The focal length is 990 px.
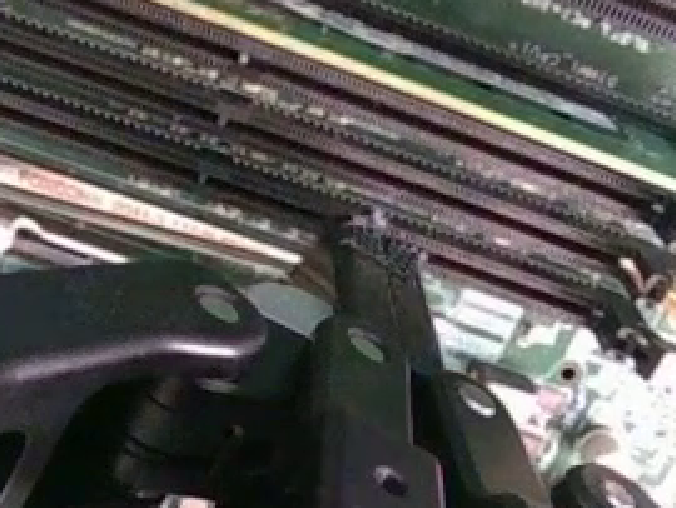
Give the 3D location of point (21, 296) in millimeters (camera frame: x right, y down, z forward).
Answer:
(-31, 4, 97)

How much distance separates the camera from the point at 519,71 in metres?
0.153

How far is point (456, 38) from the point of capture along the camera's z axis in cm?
15.4

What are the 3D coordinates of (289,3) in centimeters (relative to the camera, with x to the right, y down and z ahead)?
(-0.7, -3.3, 13.6)

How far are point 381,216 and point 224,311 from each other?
5.4 centimetres

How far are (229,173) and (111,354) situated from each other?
2.63 inches

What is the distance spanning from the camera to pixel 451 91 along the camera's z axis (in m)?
0.127

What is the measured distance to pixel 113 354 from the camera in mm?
96

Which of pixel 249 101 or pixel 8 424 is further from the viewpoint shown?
pixel 249 101

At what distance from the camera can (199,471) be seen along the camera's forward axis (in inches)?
4.28

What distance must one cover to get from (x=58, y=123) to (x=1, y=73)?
0.039ft

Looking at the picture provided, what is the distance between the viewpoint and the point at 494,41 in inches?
6.15

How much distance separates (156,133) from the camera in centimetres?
16.0

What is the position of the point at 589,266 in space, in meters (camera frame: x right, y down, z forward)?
(0.042, 0.002, 0.168)

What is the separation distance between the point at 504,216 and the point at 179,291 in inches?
2.72

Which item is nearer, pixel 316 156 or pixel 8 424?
pixel 8 424

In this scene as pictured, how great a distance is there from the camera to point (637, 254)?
0.162m

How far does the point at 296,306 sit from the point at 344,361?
19mm

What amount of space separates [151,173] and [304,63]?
0.030 m

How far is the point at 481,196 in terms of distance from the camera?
0.161m
